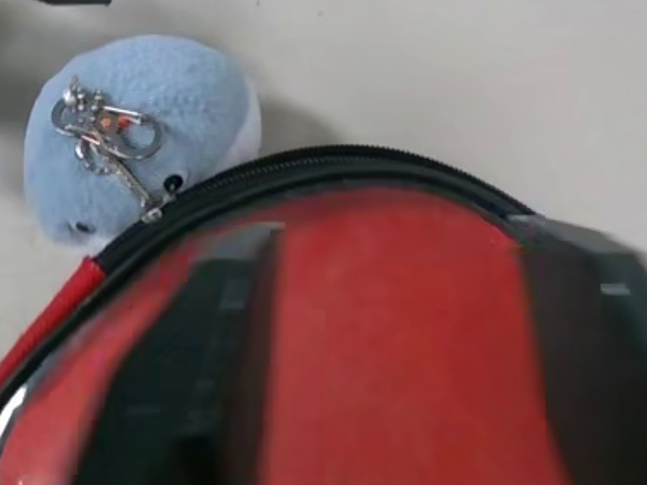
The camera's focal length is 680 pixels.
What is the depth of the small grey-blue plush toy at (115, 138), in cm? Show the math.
Physical size ≈ 7.3 cm
Edges: (24, 184), (244, 74)
Size in the image = √((244 − 24)² + (184 − 74)²) = 246 px
Distance = focal length × physical size ÷ size in the image = 680 × 7.3 ÷ 246 = 20.2 cm
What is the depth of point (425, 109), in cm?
26.1
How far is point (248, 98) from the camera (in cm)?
21.1
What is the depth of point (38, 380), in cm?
15.5
